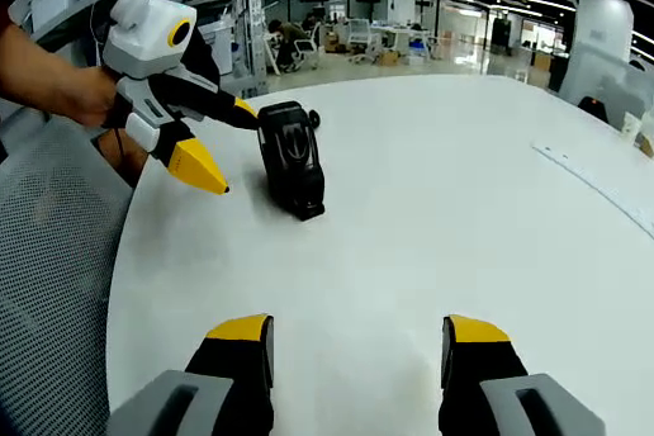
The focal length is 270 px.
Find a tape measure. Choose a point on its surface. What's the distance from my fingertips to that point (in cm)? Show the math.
Where the fingertips would meet: pixel (366, 308), depth ≈ 12.5 cm
Tape measure: pixel (293, 159), depth ≈ 21.4 cm
Forward = object depth - fingertip depth = 21.4 - 12.5 = 8.9 cm
Right of the fingertips ≈ -5.8 cm
Down from the fingertips ≈ -8.4 cm
Straight-line distance = sqrt(forward^2 + right^2 + down^2) = sqrt(8.9^2 + (-5.8)^2 + (-8.4)^2) = 13.5 cm
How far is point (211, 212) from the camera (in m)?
0.230
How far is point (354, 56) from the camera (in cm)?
413.6
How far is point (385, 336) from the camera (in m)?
0.145
